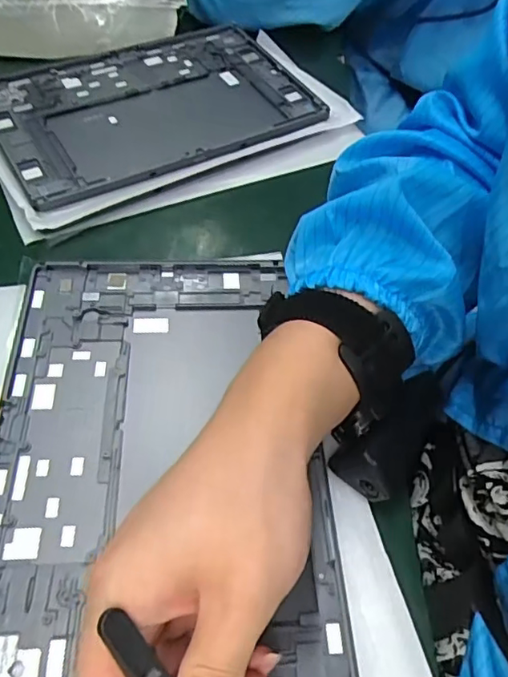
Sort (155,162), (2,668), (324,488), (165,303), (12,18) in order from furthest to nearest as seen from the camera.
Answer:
(12,18) > (155,162) > (165,303) > (324,488) > (2,668)

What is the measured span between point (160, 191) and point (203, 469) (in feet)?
0.88

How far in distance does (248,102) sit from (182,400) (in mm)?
306

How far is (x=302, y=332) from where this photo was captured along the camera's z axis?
0.24 meters

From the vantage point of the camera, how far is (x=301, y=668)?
0.24 metres

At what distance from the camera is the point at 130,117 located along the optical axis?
1.542ft

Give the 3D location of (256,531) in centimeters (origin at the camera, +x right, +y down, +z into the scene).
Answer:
(0.1, 6.6, 19.3)

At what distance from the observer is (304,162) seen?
1.496 feet

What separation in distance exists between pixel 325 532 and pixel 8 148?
362 mm

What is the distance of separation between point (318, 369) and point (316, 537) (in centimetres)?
8.6

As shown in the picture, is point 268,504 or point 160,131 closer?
point 268,504

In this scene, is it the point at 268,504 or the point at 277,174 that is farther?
the point at 277,174

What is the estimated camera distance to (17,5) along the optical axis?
0.51 meters

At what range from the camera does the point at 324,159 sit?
1.511ft

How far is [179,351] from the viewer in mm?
335

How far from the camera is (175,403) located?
31.1cm

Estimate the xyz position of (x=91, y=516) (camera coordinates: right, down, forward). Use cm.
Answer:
(-7.7, 8.5, 27.1)

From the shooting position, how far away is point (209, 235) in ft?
1.31

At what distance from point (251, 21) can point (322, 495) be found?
1.634 feet

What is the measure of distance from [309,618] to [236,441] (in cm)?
9.6

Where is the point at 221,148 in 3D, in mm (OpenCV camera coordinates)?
(-26, -150, 445)

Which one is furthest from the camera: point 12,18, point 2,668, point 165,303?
point 12,18

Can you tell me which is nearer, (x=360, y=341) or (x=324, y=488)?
(x=360, y=341)
